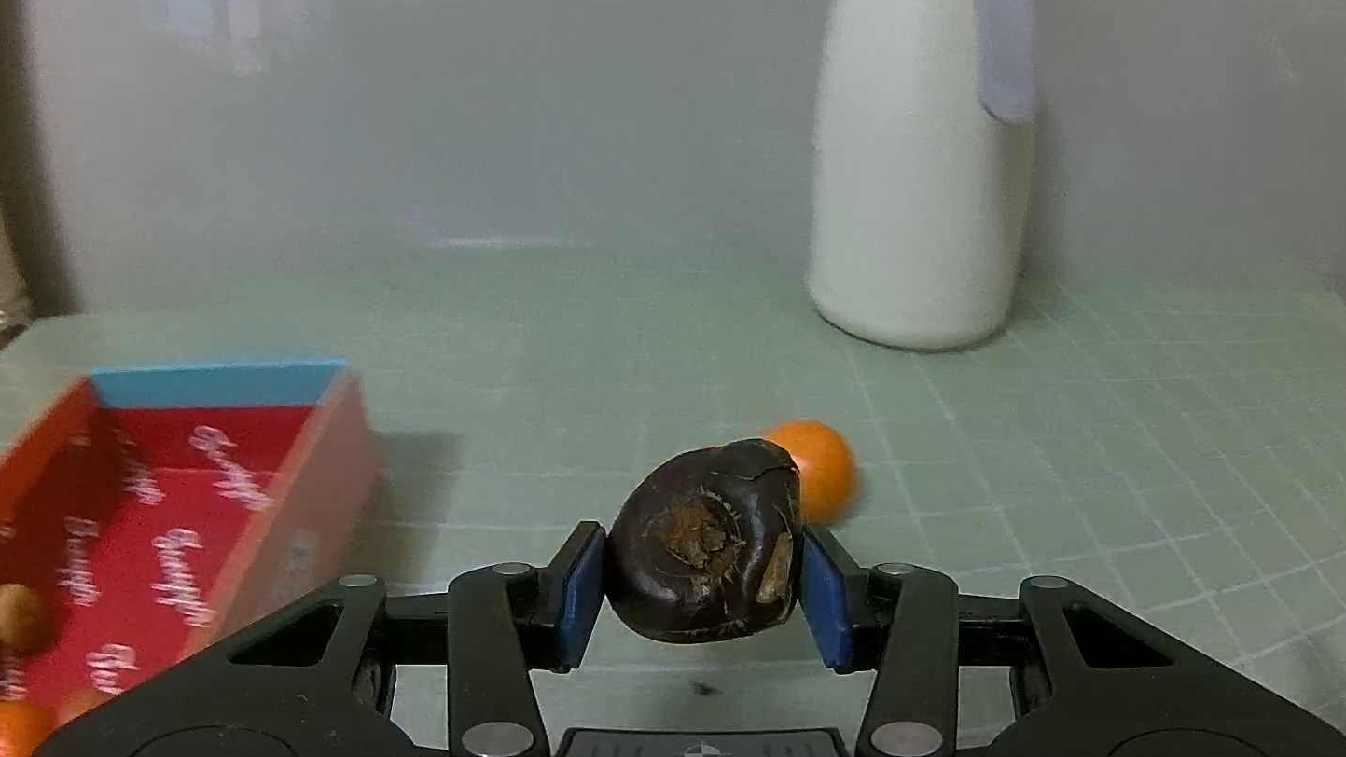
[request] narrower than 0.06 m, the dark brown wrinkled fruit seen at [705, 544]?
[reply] yes
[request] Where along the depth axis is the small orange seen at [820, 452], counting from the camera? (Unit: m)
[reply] 0.252 m
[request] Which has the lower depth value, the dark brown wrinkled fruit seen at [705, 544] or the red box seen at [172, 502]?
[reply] the dark brown wrinkled fruit
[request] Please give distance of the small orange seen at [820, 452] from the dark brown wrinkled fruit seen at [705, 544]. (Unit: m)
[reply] 0.130 m
